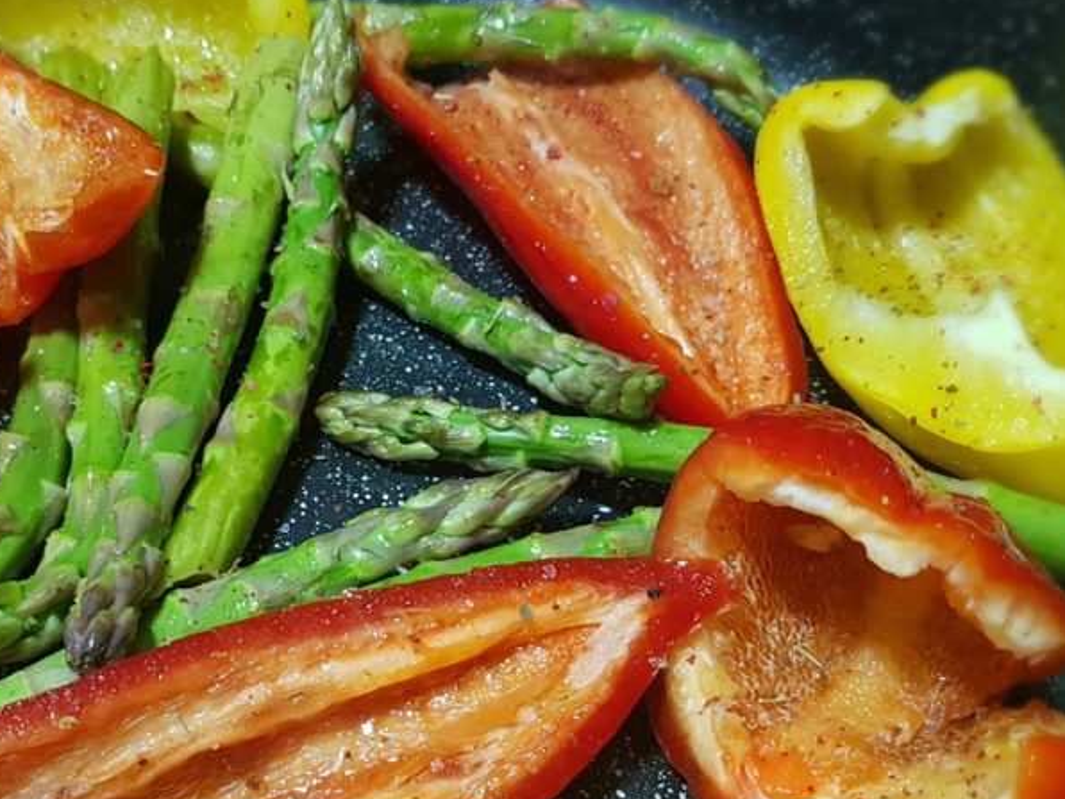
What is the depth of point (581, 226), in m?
0.205
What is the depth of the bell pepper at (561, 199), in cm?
21.8
